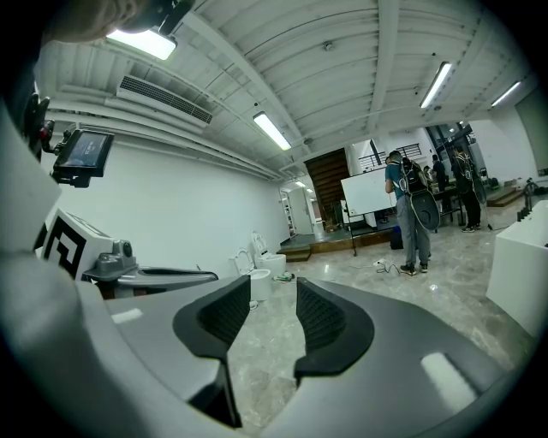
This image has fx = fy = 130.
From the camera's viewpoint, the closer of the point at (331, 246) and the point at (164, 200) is the point at (164, 200).
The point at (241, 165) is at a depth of 9.5 feet.
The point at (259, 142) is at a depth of 8.4 feet.
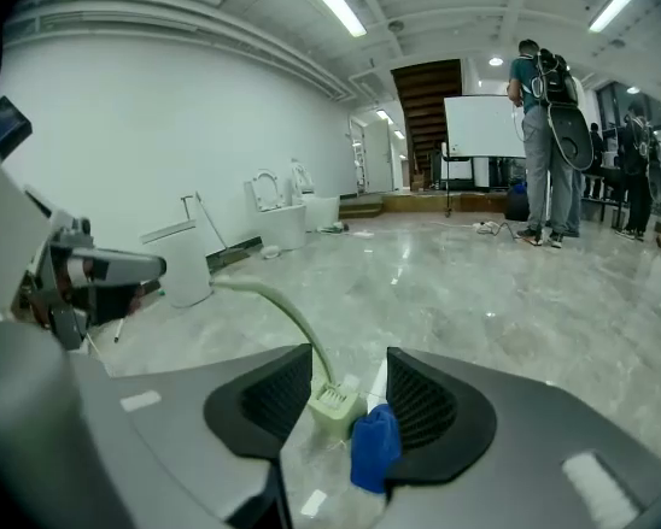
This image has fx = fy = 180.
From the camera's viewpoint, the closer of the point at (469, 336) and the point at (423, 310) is the point at (469, 336).
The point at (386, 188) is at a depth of 14.6 feet.
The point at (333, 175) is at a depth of 11.2 feet.
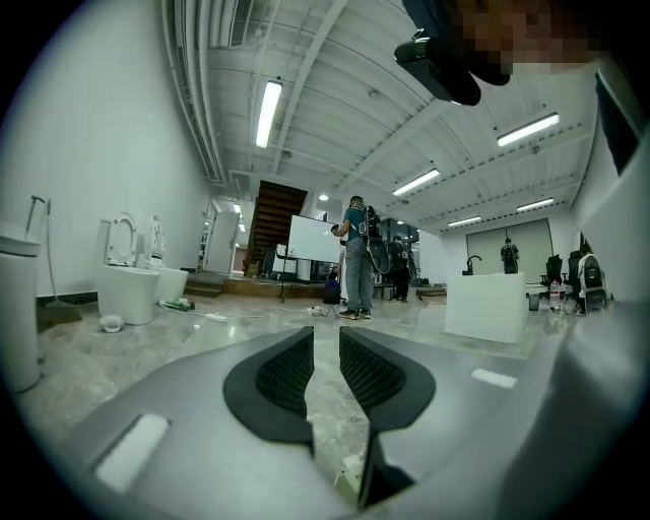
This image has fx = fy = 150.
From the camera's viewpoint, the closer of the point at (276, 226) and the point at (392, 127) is the point at (392, 127).
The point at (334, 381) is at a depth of 2.0 feet.
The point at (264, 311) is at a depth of 5.8 feet.
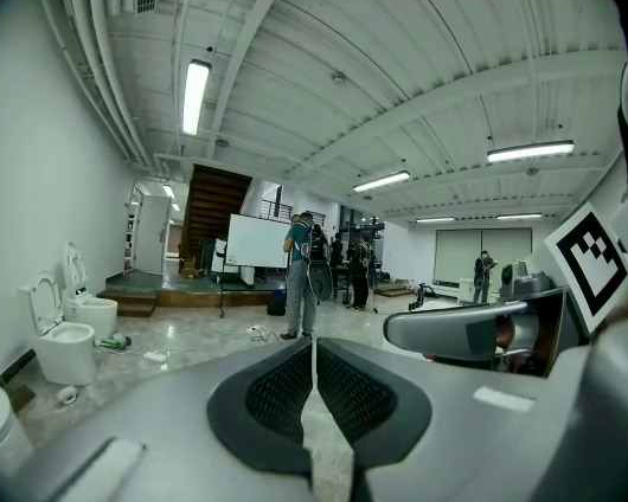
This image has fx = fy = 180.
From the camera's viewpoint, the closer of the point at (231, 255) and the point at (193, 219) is the point at (231, 255).
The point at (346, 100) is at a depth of 5.3 feet.
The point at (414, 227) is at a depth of 19.1 feet.
